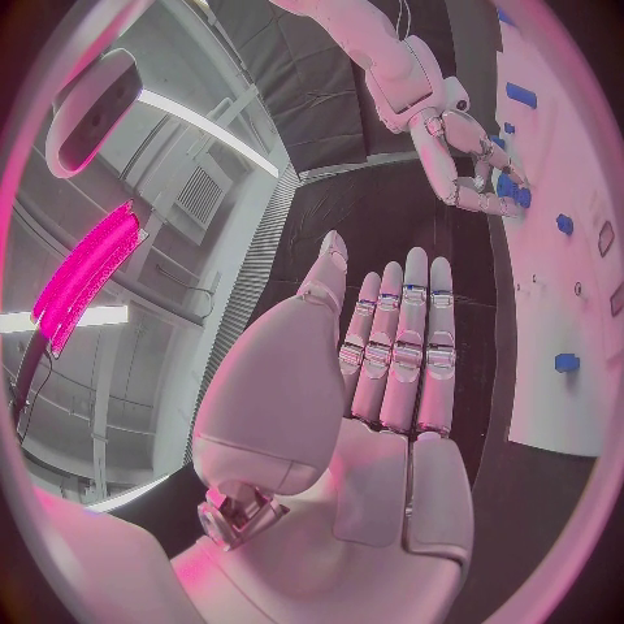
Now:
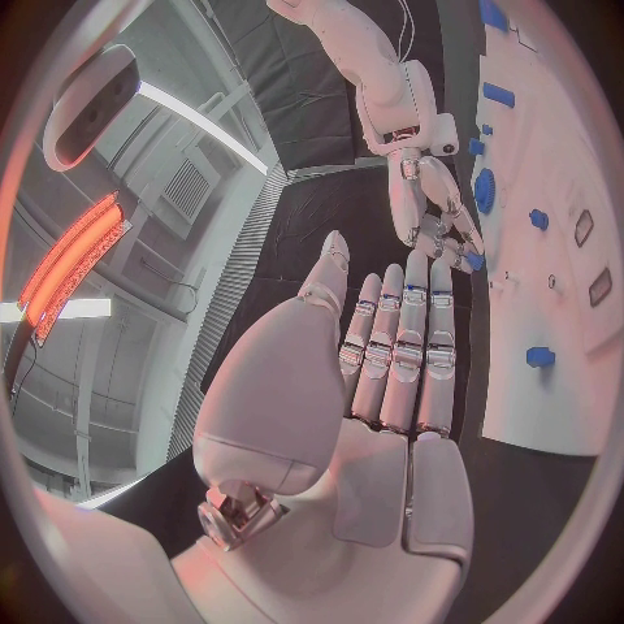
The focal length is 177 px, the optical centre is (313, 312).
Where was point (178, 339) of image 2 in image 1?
[195, 343]
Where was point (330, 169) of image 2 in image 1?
[342, 168]
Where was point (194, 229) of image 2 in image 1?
[208, 234]
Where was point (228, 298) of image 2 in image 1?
[244, 301]
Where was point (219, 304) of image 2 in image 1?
[235, 308]
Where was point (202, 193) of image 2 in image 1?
[214, 198]
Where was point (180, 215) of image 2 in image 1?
[193, 221]
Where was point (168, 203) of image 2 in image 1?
[181, 210]
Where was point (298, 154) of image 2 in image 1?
[309, 154]
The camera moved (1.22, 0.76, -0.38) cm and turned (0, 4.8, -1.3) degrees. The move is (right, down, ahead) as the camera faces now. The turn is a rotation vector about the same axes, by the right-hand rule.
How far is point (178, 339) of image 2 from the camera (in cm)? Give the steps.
Same point in image 1: (195, 343)
Lens distortion: too large to triangulate
Estimated depth ~ 159.9 cm
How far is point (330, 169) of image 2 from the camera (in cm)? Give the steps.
Same point in image 1: (342, 168)
Lens distortion: too large to triangulate
Estimated depth ~ 119.1 cm
